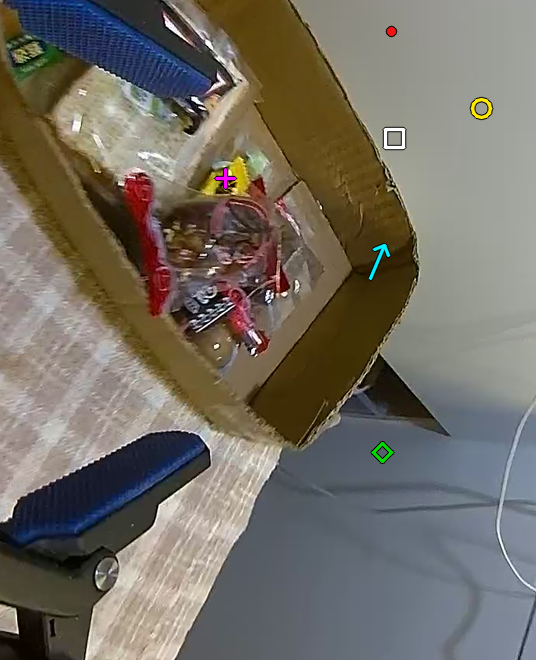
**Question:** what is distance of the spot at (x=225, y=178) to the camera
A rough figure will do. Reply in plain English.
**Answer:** From the look of it, the spot at (x=225, y=178) is 9 inches from the camera.

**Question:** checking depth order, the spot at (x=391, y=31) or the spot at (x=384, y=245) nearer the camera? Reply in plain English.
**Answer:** Out of the spot at (x=391, y=31) and the spot at (x=384, y=245), closest to the camera is the spot at (x=391, y=31).

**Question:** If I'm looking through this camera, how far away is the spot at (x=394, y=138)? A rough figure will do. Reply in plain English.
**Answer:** From the lens, the spot at (x=394, y=138) is about 13 inches away.

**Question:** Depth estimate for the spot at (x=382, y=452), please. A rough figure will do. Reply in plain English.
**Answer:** Along the camera's viewing axis, the spot at (x=382, y=452) is 29 inches out.

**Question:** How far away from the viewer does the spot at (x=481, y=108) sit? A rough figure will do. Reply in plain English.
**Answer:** The z-distance from the camera to the spot at (x=481, y=108) is 10 inches.

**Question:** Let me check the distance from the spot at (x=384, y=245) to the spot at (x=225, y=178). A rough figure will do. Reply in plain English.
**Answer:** The real-world distance between the spot at (x=384, y=245) and the spot at (x=225, y=178) is approximately 5 inches.

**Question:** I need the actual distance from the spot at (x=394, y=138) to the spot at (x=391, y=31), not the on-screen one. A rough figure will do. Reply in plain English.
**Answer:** The distance from the spot at (x=394, y=138) to the spot at (x=391, y=31) is 3 inches.

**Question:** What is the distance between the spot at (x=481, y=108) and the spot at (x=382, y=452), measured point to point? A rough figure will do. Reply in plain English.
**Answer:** The actual distance between the spot at (x=481, y=108) and the spot at (x=382, y=452) is close to 23 inches.

